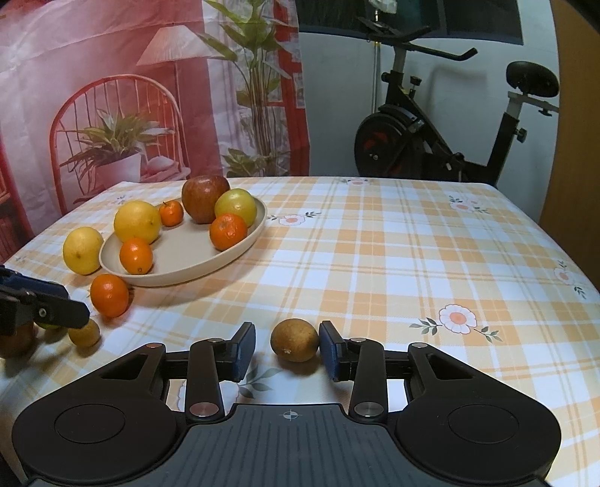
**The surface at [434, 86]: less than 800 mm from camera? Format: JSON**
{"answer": false}

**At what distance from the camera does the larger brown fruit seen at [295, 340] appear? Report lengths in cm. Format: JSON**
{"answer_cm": 15.0}

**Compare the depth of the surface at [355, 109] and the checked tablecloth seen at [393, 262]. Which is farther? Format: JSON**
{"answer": "surface at [355, 109]"}

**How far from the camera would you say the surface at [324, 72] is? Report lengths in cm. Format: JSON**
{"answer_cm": 126.5}

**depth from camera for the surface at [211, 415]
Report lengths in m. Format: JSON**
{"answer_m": 0.056}

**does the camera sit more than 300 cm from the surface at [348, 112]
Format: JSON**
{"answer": false}

